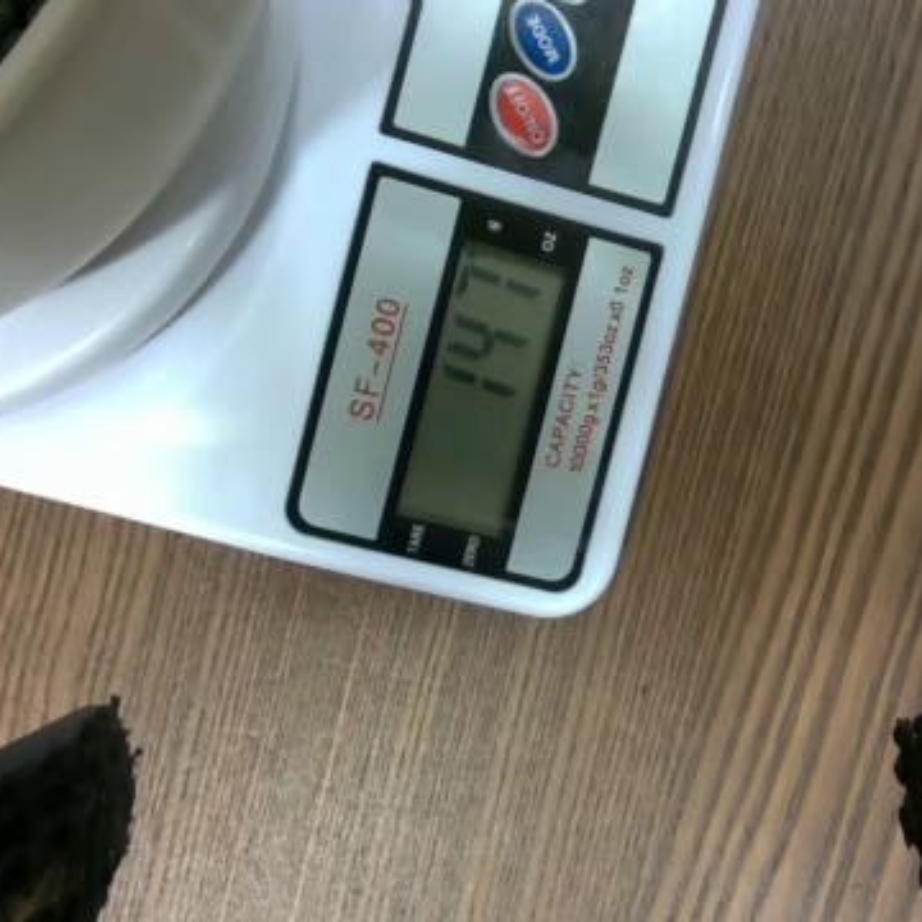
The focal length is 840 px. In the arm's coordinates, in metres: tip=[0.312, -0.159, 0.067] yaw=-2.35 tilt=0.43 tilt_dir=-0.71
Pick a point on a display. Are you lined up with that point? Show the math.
Display: at (469, 452)
Going straight down, the gripper lands at: (544, 615)
Offset right in the picture ≈ -0.014 m
Offset up in the picture ≈ 0.034 m
Picture right, in the arm's axes = (cos(yaw), sin(yaw)) = (cos(-2.35), sin(-2.35)) = (-0.703, -0.711)
Picture up, in the arm's axes = (-sin(yaw), cos(yaw)) = (0.711, -0.703)
Move = offset right × picture right + offset up × picture up = -0.014 × (-0.703, -0.711) + 0.034 × (0.711, -0.703) = (0.034, -0.014) m
Goal = tip + move = (0.312, -0.159) + (0.034, -0.014) = (0.346, -0.173) m
Length of the move = √(0.034² + (-0.014)²) = 0.037 m
Lined up (within 0.02 m)? 0.037 ≥ 0.02, so no
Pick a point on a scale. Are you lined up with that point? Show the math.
Scale: at (334, 382)
Going straight down, the gripper lands at: (544, 615)
Offset right in the picture ≈ -0.037 m
Offset up in the picture ≈ 0.046 m
Picture right, in the arm's axes = (cos(yaw), sin(yaw)) = (cos(-2.35), sin(-2.35)) = (-0.703, -0.711)
Picture up, in the arm's axes = (-sin(yaw), cos(yaw)) = (0.711, -0.703)
Move = offset right × picture right + offset up × picture up = -0.037 × (-0.703, -0.711) + 0.046 × (0.711, -0.703) = (0.059, -0.006) m
Goal = tip + move = (0.312, -0.159) + (0.059, -0.006) = (0.371, -0.165) m
Length of the move = √(0.059² + (-0.006)²) = 0.059 m
Lined up (within 0.02 m)? 0.059 ≥ 0.02, so no
